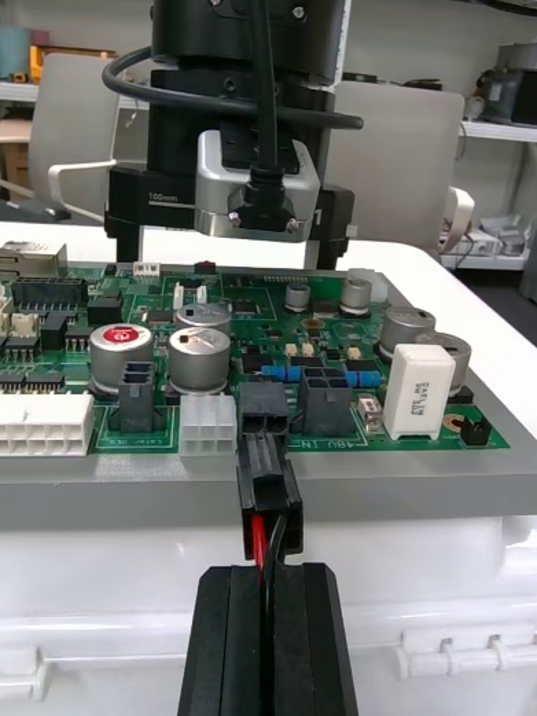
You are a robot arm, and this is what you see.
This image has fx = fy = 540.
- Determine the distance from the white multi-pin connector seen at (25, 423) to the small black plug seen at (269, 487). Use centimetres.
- 5.9 centimeters
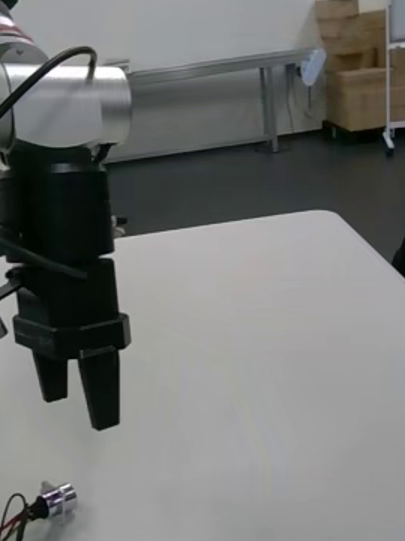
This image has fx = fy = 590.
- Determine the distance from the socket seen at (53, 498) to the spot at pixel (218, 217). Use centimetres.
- 336.1 centimeters
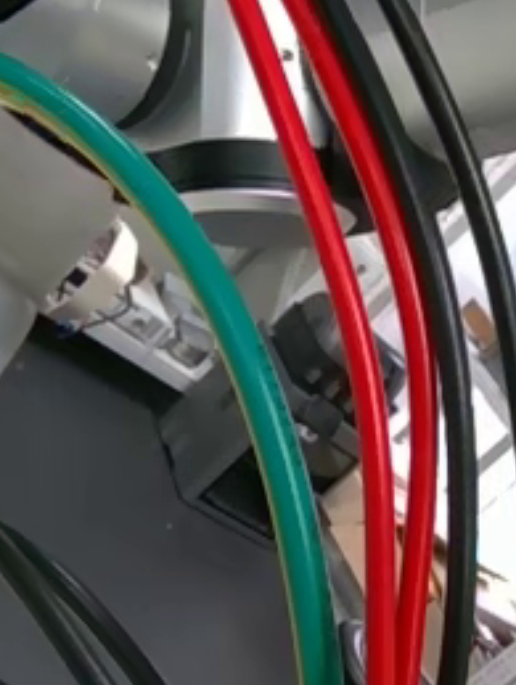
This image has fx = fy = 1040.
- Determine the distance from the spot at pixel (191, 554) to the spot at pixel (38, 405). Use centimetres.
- 51.4 centimeters
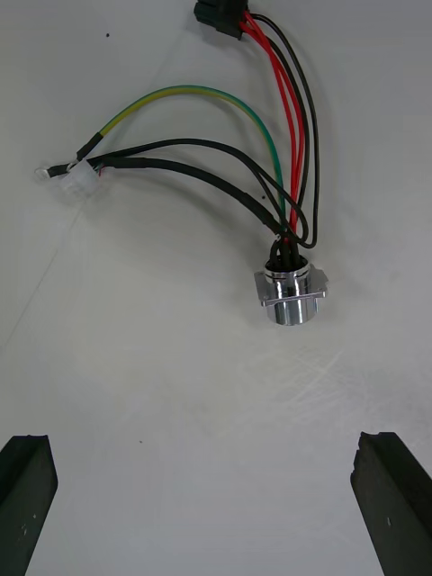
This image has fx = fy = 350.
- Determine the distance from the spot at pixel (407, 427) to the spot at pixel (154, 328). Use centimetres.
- 15.5 centimeters
